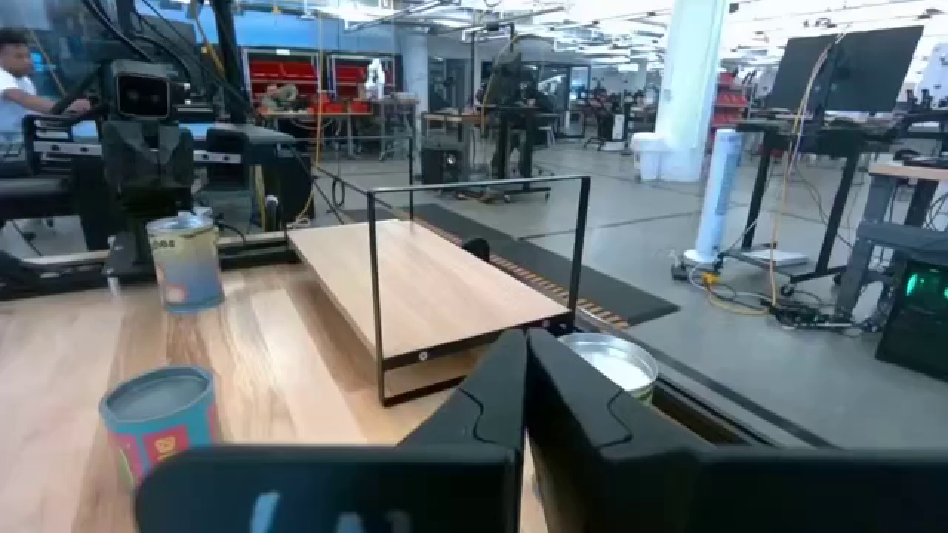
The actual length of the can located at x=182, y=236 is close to 10.9 centimetres.
